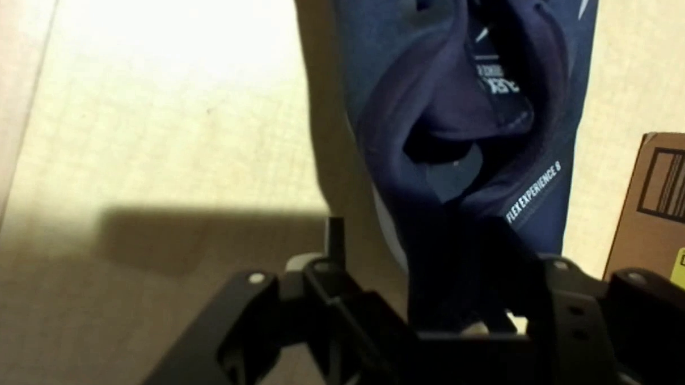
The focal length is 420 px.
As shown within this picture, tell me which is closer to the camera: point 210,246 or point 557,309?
point 557,309

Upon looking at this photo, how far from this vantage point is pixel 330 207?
0.20 metres

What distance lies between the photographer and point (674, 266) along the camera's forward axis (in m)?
0.23

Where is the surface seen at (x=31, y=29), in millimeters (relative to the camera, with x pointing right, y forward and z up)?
(-110, 147, 58)

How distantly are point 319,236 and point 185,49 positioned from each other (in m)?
0.10

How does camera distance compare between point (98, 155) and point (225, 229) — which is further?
point (225, 229)

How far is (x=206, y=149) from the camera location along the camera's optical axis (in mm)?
175

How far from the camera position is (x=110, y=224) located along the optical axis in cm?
17.0

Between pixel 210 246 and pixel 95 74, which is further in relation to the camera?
pixel 210 246

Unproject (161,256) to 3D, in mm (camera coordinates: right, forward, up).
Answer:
(-78, 179, -28)

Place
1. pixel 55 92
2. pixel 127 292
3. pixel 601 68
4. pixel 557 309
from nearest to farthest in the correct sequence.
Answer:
pixel 557 309 < pixel 55 92 < pixel 127 292 < pixel 601 68

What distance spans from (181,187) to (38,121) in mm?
55

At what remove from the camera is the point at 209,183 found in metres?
0.18

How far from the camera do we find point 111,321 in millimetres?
178

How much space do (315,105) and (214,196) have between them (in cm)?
6.0

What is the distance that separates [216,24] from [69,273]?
0.12m

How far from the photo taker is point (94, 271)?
172 millimetres

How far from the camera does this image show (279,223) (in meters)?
0.19

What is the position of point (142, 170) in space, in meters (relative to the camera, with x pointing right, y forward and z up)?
(-0.082, 0.169, 0.009)

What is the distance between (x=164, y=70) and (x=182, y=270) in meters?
0.09

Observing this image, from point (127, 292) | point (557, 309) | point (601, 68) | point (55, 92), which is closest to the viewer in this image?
point (557, 309)

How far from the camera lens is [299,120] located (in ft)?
0.61

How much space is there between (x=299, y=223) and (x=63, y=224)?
0.10m
